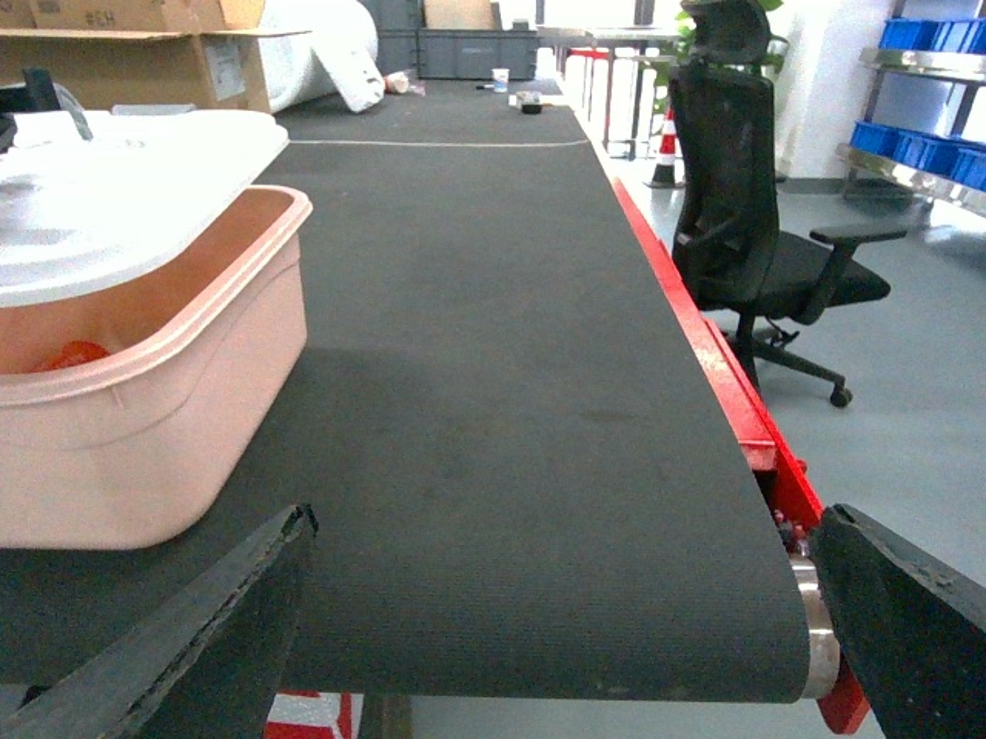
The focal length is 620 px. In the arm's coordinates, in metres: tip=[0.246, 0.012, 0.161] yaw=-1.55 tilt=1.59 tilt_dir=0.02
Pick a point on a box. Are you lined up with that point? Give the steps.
Box: at (120, 445)
Spot straight below the gripper: below the image
Gap right in the image ≈ -0.208 m
Gap up in the image ≈ 0.184 m
Image right, in the arm's axes = (cos(yaw), sin(yaw)) = (cos(-1.55), sin(-1.55)) = (0.021, -1.000)
Image up, in the arm's axes = (-sin(yaw), cos(yaw)) = (1.000, 0.021)
Move = gap right · image right + gap up · image up = -0.208 · (0.021, -1.000) + 0.184 · (1.000, 0.021) = (0.180, 0.212) m
New position = tip + move = (0.246, 0.012) + (0.180, 0.212) = (0.426, 0.224) m
Distance to move = √(0.180² + 0.212²) = 0.278 m
Lined up (within 0.02 m)? 0.278 ≥ 0.02, so no
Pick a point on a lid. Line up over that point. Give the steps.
Lid: at (77, 239)
Spot straight below the gripper: below the image
Gap right in the image ≈ -0.209 m
Gap up in the image ≈ 0.204 m
Image right, in the arm's axes = (cos(yaw), sin(yaw)) = (cos(-1.55), sin(-1.55)) = (0.021, -1.000)
Image up, in the arm's axes = (-sin(yaw), cos(yaw)) = (1.000, 0.021)
Move = gap right · image right + gap up · image up = -0.209 · (0.021, -1.000) + 0.204 · (1.000, 0.021) = (0.200, 0.213) m
New position = tip + move = (0.246, 0.012) + (0.200, 0.213) = (0.446, 0.225) m
Distance to move = √(0.200² + 0.213²) = 0.292 m
Lined up to begin with (within 0.02 m)? 0.292 ≥ 0.02, so no
